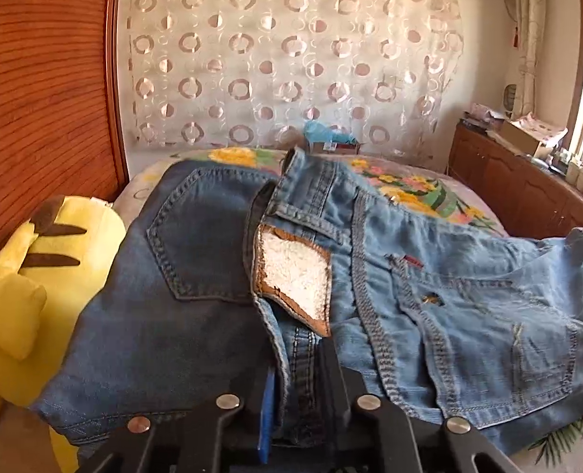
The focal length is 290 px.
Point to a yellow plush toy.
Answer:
(26, 298)

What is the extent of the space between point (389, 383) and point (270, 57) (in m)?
1.837

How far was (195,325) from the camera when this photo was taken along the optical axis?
14.5 cm

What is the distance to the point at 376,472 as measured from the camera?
1.85 inches

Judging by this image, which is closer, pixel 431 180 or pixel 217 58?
pixel 431 180

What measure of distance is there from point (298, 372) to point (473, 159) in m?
2.089

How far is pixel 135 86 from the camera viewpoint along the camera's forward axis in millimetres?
1505

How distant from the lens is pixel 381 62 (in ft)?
5.146

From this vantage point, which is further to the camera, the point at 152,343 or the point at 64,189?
the point at 64,189

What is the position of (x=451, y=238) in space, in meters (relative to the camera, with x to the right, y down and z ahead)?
(0.151, -0.002, 0.248)

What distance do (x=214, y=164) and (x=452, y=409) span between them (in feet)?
0.863

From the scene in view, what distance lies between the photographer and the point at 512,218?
4.422 ft

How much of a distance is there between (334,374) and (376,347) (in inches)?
2.39

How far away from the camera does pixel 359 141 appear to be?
6.096ft

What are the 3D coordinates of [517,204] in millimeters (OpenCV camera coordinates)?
(1269, -234, 1294)

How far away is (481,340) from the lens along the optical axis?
0.472 ft

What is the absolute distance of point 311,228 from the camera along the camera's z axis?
0.630 ft

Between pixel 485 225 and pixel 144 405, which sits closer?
pixel 144 405

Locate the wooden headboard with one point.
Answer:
(16, 99)
